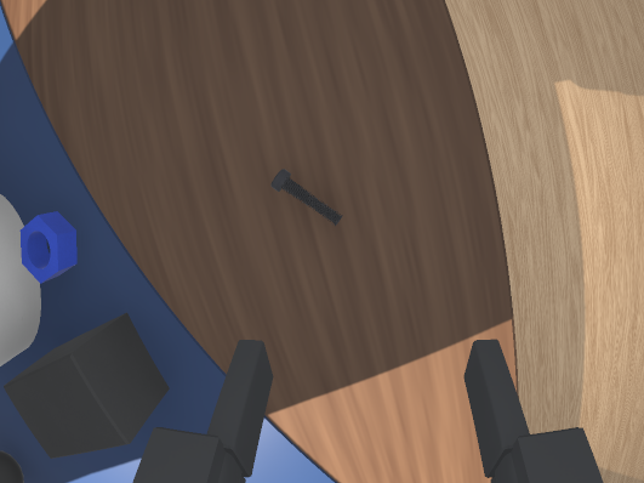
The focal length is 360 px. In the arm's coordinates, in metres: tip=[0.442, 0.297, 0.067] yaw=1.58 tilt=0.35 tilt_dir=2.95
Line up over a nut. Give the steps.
Nut: at (39, 250)
Going straight down, the gripper lands at: (360, 309)
Offset right in the image ≈ -0.145 m
Offset up in the image ≈ 0.029 m
Image right, in the arm's axes = (cos(yaw), sin(yaw)) = (cos(1.58), sin(1.58)) = (-0.009, 1.000)
Image up, in the arm's axes = (-sin(yaw), cos(yaw)) = (-1.000, -0.009)
Move = offset right * image right + offset up * image up = -0.145 * (-0.009, 1.000) + 0.029 * (-1.000, -0.009) = (-0.028, -0.145) m
Goal = tip + move = (0.442, 0.297) + (-0.028, -0.145) = (0.414, 0.152) m
Length of the move = sqrt((-0.028)^2 + (-0.145)^2) = 0.148 m
Already lined up (within 0.02 m)? 0.148 >= 0.02, so no
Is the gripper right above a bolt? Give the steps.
Bolt: at (303, 195)
Going straight down, the gripper lands at: (360, 309)
Offset right in the image ≈ -0.021 m
Offset up in the image ≈ 0.043 m
Image right, in the arm's axes = (cos(yaw), sin(yaw)) = (cos(1.58), sin(1.58)) = (-0.009, 1.000)
Image up, in the arm's axes = (-sin(yaw), cos(yaw)) = (-1.000, -0.009)
Move = offset right * image right + offset up * image up = -0.021 * (-0.009, 1.000) + 0.043 * (-1.000, -0.009) = (-0.043, -0.021) m
Goal = tip + move = (0.442, 0.297) + (-0.043, -0.021) = (0.399, 0.276) m
Length of the move = sqrt((-0.043)^2 + (-0.021)^2) = 0.048 m
Lined up (within 0.02 m)? 0.048 >= 0.02, so no
